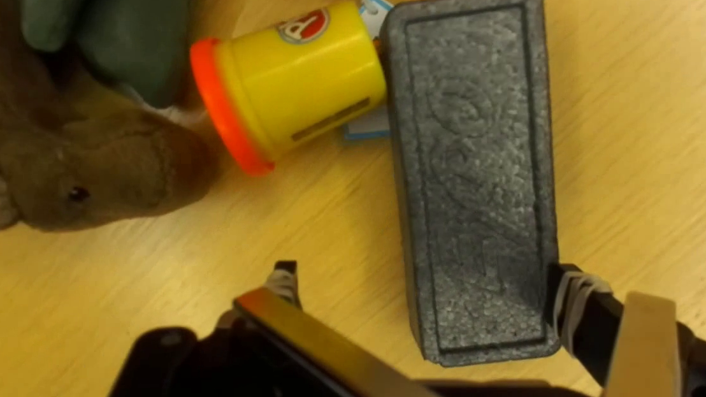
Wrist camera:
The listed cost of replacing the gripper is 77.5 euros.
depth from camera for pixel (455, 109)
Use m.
0.153 m
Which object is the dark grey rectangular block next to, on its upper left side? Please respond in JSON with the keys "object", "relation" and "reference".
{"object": "dark grey rectangular block", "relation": "next to", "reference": "yellow tub"}
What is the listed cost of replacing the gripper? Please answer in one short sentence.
The listed cost of replacing the gripper is 77.5 euros.
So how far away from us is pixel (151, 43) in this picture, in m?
0.173 m
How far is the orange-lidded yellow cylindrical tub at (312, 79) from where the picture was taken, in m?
0.146 m
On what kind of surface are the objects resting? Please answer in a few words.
A light wood-grain surface.
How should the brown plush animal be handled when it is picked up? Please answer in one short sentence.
It should be grasped gently around its soft body, without pulling on its eyes or ears.
